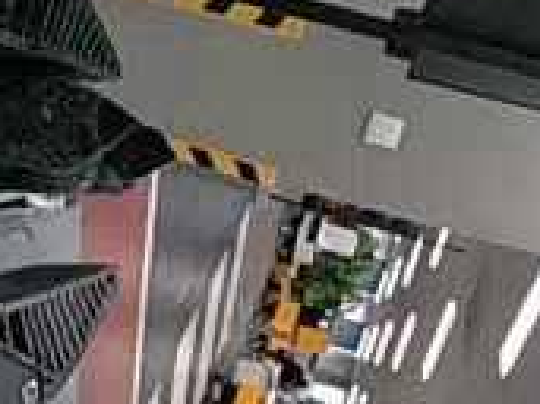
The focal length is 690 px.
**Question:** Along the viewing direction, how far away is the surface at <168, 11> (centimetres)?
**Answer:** roughly 245.5 cm

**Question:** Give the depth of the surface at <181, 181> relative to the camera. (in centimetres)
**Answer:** roughly 459.8 cm

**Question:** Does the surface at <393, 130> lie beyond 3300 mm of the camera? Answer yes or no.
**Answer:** no

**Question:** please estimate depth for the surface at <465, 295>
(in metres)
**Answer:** roughly 7.133 m

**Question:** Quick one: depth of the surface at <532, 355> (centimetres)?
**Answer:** roughly 488.5 cm

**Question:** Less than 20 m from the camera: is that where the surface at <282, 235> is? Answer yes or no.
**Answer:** yes

